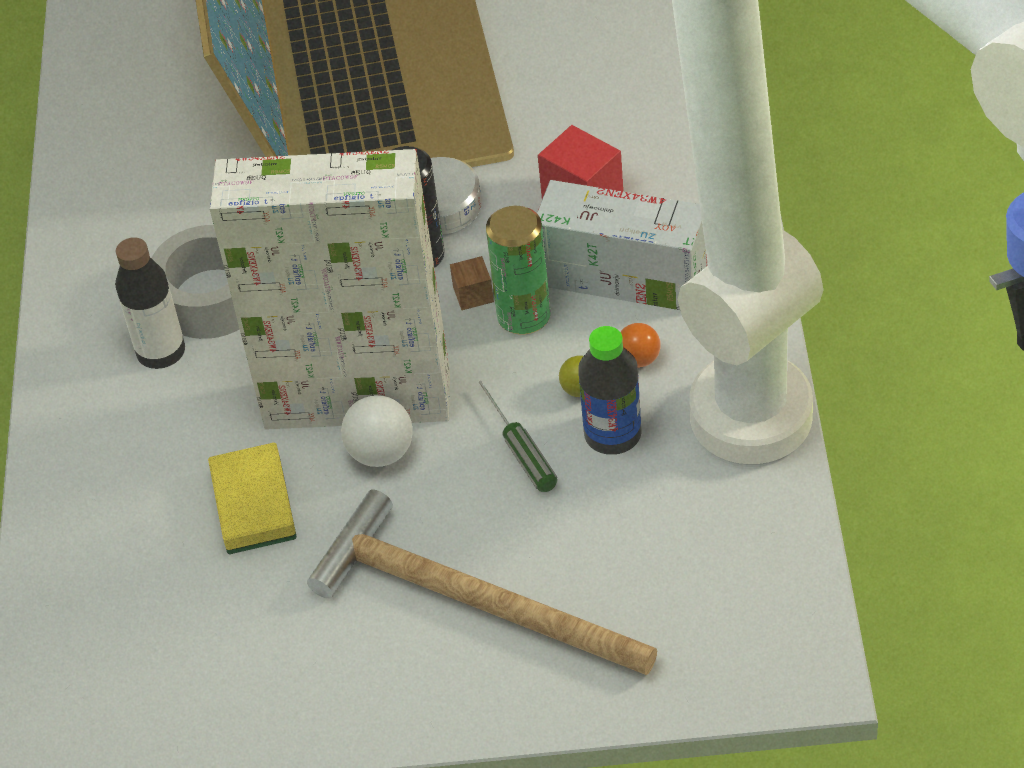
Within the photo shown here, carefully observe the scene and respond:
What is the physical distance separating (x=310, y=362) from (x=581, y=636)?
1.209ft

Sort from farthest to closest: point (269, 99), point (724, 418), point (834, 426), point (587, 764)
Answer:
point (834, 426) > point (269, 99) > point (724, 418) > point (587, 764)

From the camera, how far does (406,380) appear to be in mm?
2265

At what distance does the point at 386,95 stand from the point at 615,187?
29.8 centimetres

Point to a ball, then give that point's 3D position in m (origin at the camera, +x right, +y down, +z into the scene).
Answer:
[641,342], at (0.123, -0.039, 2.305)

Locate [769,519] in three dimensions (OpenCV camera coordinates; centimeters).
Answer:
(23.4, 12.3, 220.8)

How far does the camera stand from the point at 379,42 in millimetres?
2645

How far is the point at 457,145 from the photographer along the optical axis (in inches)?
99.77

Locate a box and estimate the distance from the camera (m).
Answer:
(332, 283), 2.162 m

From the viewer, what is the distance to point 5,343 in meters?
3.295

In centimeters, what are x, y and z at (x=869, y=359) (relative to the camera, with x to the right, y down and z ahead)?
(46.5, -3.2, 315.8)

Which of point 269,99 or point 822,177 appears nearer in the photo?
point 269,99

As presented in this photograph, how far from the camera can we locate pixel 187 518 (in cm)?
226.1

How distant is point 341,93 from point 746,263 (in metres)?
0.678

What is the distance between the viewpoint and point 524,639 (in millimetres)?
2145

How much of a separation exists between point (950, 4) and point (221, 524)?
2.886 feet

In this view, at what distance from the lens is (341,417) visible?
230.7 centimetres

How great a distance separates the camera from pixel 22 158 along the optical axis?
352.6 centimetres

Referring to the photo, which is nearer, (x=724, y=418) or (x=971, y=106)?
(x=724, y=418)
